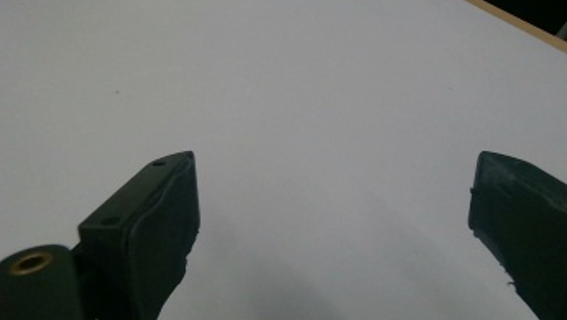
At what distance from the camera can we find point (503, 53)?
11.61 inches

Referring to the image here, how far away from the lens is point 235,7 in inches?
10.74

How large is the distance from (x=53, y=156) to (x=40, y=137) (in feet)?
0.05

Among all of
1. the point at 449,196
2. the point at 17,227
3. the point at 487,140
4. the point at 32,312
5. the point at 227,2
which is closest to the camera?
the point at 32,312

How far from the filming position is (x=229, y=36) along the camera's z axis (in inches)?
9.55

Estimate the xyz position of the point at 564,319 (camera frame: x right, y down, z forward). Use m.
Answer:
(0.052, 0.030, 0.064)

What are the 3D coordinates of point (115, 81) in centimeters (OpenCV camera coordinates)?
(-8.9, -4.3, 19.5)

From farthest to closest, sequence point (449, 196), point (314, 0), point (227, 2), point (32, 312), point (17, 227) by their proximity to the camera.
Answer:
point (314, 0) → point (227, 2) → point (449, 196) → point (17, 227) → point (32, 312)

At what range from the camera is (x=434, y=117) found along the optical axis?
0.714 ft

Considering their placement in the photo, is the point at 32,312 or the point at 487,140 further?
the point at 487,140

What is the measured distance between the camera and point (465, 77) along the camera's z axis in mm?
256

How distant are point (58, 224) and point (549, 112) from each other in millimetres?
300

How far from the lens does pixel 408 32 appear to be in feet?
0.96

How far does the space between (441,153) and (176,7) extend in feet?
0.68

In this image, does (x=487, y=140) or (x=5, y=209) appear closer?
(x=5, y=209)

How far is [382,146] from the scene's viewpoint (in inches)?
7.56

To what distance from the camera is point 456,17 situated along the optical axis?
33.2cm

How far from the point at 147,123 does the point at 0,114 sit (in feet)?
0.20

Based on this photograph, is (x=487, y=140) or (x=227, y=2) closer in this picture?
(x=487, y=140)

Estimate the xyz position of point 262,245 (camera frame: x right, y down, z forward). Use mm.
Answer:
(-8, 34, 143)

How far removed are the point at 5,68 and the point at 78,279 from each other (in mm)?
178

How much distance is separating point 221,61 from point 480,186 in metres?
0.17

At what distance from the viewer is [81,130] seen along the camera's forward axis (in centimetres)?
16.9
